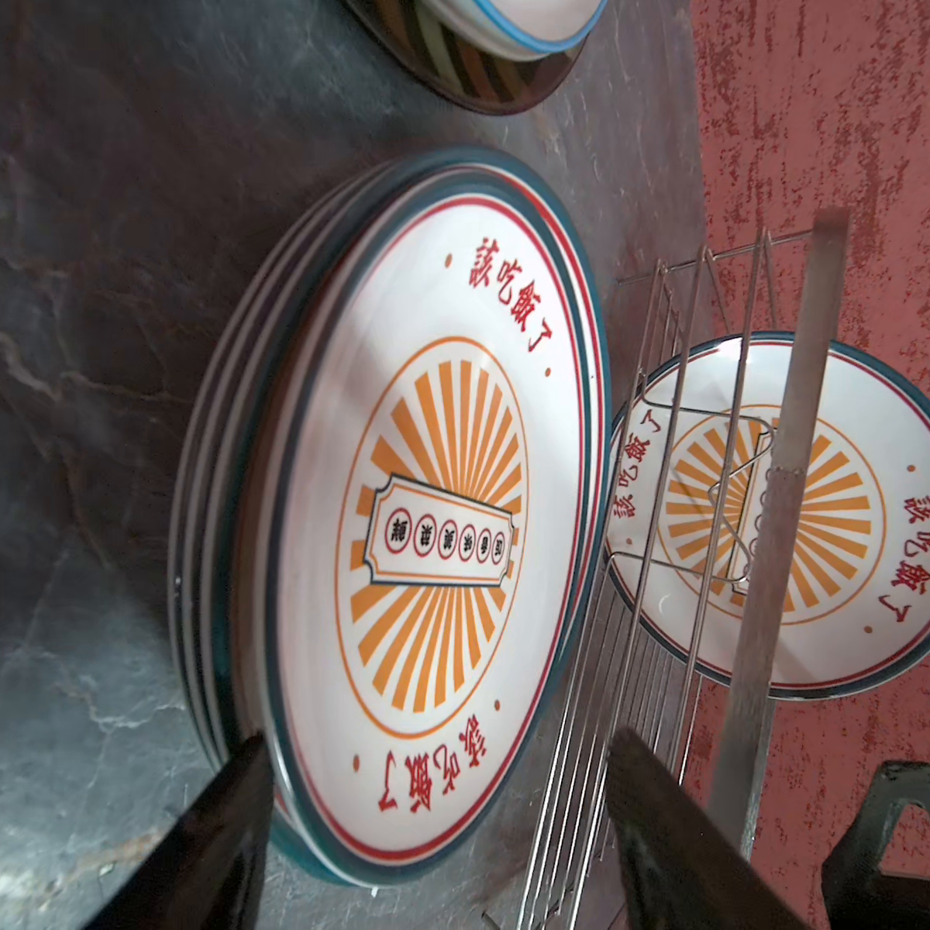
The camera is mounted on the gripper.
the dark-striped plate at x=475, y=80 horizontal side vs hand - right
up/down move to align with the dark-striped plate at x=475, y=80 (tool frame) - up 11.2 cm
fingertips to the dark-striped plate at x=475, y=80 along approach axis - 11.5 cm
